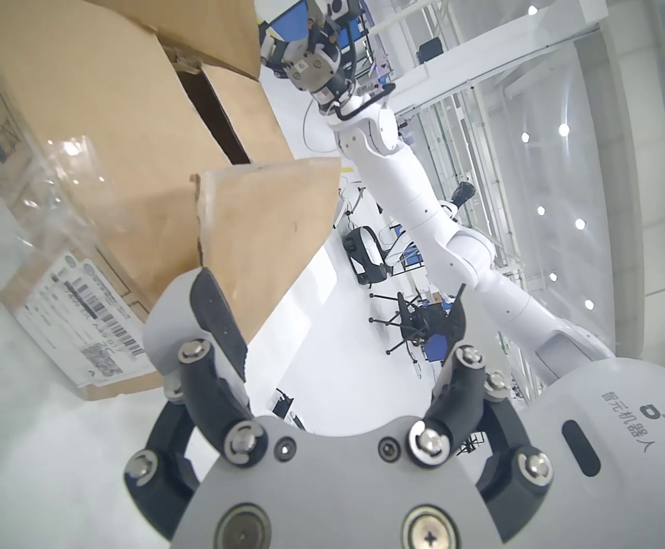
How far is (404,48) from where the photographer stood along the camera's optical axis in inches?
182.03

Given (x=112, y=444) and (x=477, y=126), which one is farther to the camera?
(x=477, y=126)

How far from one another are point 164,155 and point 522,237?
7244mm

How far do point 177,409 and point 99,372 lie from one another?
14.5 cm

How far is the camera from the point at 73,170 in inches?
4.20

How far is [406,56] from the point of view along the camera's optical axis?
184.27 inches

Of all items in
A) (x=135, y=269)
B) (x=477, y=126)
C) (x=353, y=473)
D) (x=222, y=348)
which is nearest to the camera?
(x=353, y=473)

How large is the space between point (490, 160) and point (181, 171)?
6755 millimetres

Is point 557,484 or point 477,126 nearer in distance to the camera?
point 557,484

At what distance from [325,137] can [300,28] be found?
129.0 cm

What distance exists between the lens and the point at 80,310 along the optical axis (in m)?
0.138

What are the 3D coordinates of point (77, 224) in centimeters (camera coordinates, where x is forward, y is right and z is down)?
(11.0, -12.3, -2.4)

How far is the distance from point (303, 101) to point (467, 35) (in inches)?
156.41

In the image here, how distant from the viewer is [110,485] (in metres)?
0.191

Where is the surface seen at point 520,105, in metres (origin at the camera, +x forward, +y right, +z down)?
(4.924, 3.872, -3.559)

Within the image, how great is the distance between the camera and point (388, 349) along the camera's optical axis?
135.11 inches

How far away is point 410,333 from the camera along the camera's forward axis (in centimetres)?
356.6

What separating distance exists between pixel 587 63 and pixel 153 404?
256.56 inches

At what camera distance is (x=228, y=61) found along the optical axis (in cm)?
26.0

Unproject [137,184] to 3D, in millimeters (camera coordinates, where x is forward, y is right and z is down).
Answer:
(134, -112, -51)

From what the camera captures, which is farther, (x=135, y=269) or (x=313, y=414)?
(x=313, y=414)

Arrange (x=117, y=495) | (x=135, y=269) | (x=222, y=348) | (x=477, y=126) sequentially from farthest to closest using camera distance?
(x=477, y=126), (x=117, y=495), (x=135, y=269), (x=222, y=348)

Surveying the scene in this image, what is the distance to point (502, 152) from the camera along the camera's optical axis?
5.275 m
